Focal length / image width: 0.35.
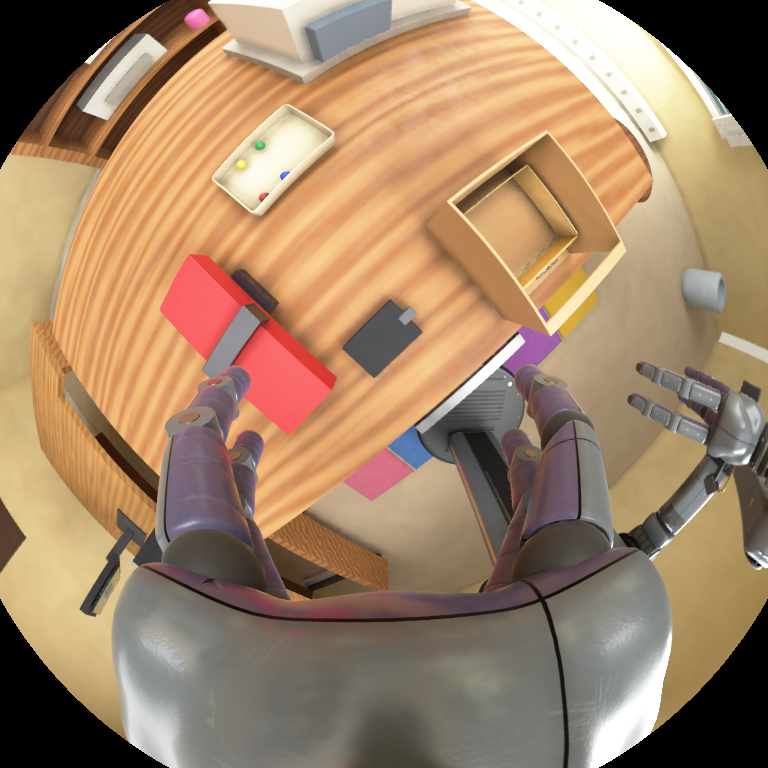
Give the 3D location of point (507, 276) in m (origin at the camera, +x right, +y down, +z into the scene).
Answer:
(0.154, -0.134, 0.288)

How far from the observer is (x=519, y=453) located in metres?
0.133

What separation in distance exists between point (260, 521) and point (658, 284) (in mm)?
2895

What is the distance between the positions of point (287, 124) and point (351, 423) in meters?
0.621

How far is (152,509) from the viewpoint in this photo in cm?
86.3

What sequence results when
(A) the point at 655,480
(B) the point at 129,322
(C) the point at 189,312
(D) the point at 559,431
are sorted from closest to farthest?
1. (D) the point at 559,431
2. (C) the point at 189,312
3. (B) the point at 129,322
4. (A) the point at 655,480

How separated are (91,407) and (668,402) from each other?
591.8 cm

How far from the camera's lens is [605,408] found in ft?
5.160

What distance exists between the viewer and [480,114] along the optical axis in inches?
11.76

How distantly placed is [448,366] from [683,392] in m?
0.396

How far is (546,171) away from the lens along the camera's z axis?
26.9 cm

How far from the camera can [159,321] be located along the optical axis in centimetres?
43.4

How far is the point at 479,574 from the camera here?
7.596 feet

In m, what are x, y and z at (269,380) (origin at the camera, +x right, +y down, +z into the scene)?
(-0.183, -0.006, 0.396)

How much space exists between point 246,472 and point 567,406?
0.153 meters

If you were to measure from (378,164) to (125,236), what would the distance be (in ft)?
2.024

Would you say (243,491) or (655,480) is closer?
(243,491)

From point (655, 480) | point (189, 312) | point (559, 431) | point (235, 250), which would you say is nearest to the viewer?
point (559, 431)

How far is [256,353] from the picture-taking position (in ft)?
1.246

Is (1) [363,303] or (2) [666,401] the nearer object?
(1) [363,303]

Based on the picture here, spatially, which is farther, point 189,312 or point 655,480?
point 655,480

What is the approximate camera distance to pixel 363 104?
0.295 m

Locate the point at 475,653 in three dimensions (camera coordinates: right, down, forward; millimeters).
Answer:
(9, 28, 16)
